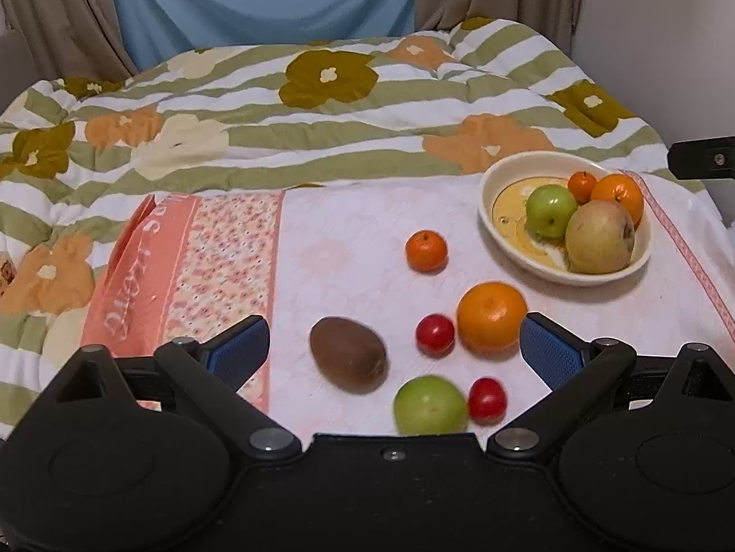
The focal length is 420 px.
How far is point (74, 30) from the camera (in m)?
1.051
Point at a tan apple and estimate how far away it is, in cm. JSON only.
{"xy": [596, 237], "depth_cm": 33.4}
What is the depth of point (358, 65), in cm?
100.6
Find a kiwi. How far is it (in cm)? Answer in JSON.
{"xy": [347, 353], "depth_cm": 29.3}
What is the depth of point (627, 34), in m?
1.089
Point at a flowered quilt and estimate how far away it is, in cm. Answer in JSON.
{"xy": [318, 105], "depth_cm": 95.4}
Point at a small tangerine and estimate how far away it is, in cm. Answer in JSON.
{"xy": [581, 184], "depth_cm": 43.5}
